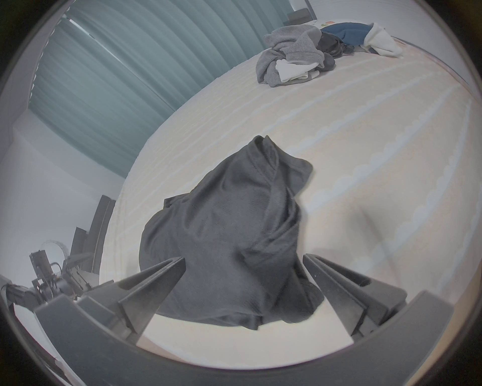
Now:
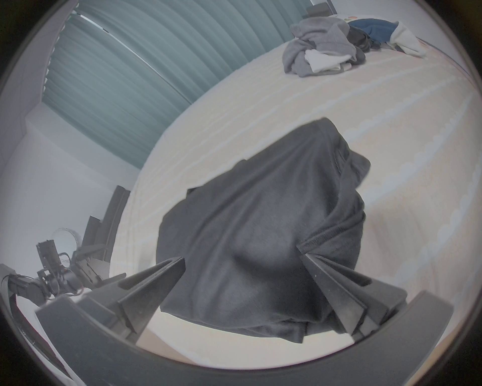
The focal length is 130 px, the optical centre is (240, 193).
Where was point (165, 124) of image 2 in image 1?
[149, 132]
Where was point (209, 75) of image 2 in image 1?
[192, 83]
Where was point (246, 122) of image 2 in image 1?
[219, 133]
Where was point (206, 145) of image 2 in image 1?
[184, 155]
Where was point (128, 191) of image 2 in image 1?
[113, 201]
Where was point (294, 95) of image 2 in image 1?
[263, 106]
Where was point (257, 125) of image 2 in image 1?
[227, 137]
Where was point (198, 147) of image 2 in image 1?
[178, 158]
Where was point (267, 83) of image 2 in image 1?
[242, 94]
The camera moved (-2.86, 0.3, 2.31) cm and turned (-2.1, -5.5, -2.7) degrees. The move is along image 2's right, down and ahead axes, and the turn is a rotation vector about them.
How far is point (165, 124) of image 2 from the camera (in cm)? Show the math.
Same point in image 1: (149, 132)
Lens distortion: too large to triangulate
Depth ≈ 145.3 cm
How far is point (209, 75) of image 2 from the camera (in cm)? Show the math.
Same point in image 1: (192, 83)
Lens distortion: too large to triangulate
Depth ≈ 105.3 cm
